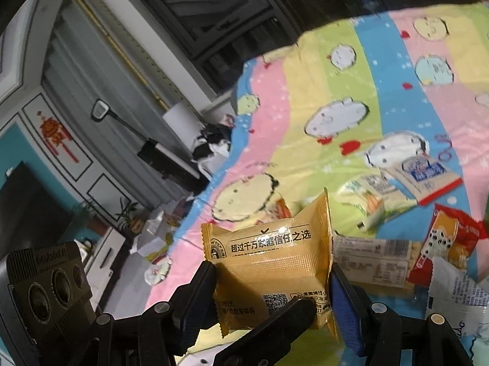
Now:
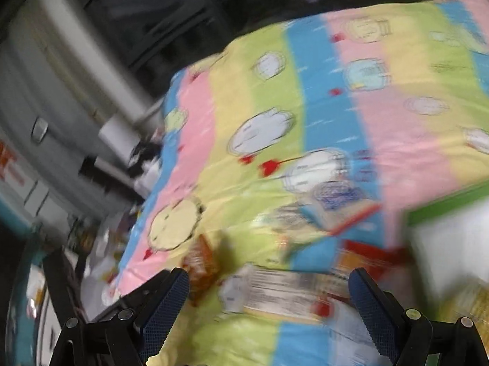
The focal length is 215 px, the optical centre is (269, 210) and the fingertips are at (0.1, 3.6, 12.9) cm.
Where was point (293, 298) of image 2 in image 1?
[383, 265]
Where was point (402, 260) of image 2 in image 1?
[487, 232]
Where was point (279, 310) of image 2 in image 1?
[366, 278]
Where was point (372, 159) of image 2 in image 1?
[449, 142]
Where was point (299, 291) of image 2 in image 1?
[389, 258]
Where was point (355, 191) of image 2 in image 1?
[438, 167]
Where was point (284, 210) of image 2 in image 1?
[373, 177]
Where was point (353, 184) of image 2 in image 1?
[436, 161]
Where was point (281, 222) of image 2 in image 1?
[371, 188]
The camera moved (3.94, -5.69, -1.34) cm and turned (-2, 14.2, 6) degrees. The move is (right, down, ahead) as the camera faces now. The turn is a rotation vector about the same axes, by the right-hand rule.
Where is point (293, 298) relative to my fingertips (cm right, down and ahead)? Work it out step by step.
In image 1: (383, 265)
Lens distortion: noticeable, but triangulation still works here
Corrected for the turn = (383, 265) rotated by (2, -14.2, -6) degrees = (325, 244)
Shift in y = 244 - 298 = -54 px
Pixels from centre = 244 - 210 = 34 px
Depth = (focal length * move down - pixels from centre * move ahead) / shift = (215 * (-5.69) - 34 * (-1.34)) / (-54) = (-1223.35 - (-45.56)) / (-54) = -1177.79 / (-54) = 21.8 cm
Right of the camera ≈ 2.6 cm
Down from the camera ≈ 9.5 cm
From the fingertips = (right, down, depth) - fingertips = (2.6, 9.5, 21.8) - (0.1, 3.6, 12.9) = (2.5, 5.9, 8.9) cm
Between the fingers? no
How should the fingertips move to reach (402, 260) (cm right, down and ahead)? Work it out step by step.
In image 1: (487, 232)
Lens distortion: too large to triangulate
Estimated depth ≈ 19.4 cm
Right of the camera ≈ 14.2 cm
Down from the camera ≈ 5.4 cm
From the fingertips = (right, down, depth) - fingertips = (14.2, 5.4, 19.4) - (0.1, 3.6, 12.9) = (14.1, 1.8, 6.5) cm
Between the fingers? no
